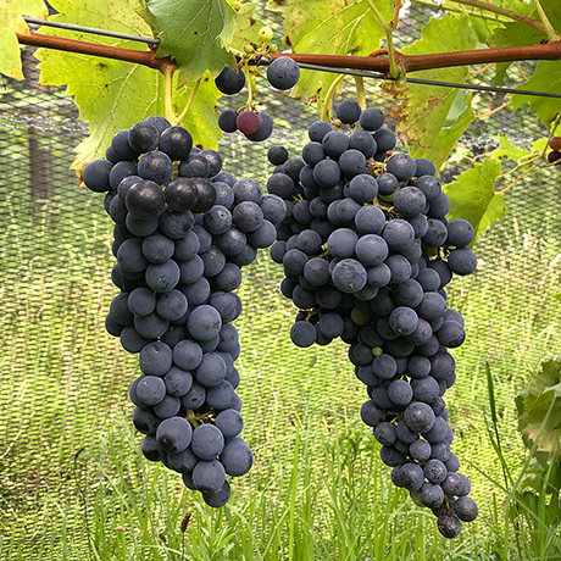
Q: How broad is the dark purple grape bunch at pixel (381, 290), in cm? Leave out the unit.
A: 9
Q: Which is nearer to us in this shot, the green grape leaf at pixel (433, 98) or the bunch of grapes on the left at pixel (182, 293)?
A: bunch of grapes on the left
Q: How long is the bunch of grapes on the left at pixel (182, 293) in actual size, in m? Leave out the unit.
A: 0.16
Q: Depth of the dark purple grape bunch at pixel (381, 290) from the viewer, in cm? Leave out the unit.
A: 46
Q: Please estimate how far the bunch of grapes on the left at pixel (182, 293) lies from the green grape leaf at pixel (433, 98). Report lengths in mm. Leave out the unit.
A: 233
